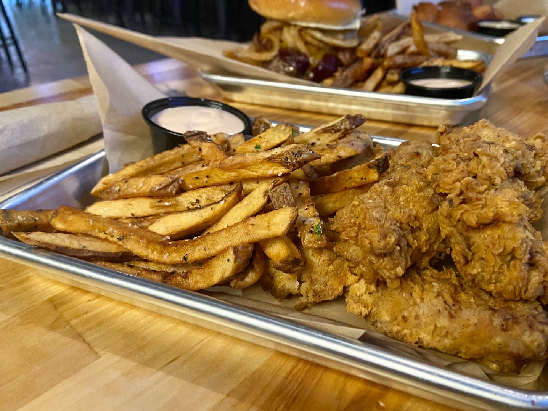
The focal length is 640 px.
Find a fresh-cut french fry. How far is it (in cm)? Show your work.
Location: (174, 248)
Edges: (51, 222), (285, 233)
Size in the image = √((285 - 51)² + (233 - 222)²) = 234 px
Real size ≈ 13.0 cm
Distance from the camera = focal length × real size / size in the image = 640 × 13.0 / 234 = 35.6 cm
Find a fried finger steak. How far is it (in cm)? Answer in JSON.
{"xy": [456, 318], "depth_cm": 32.3}
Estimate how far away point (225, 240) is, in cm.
34.8
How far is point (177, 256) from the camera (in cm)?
35.5
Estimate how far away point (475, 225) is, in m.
0.327
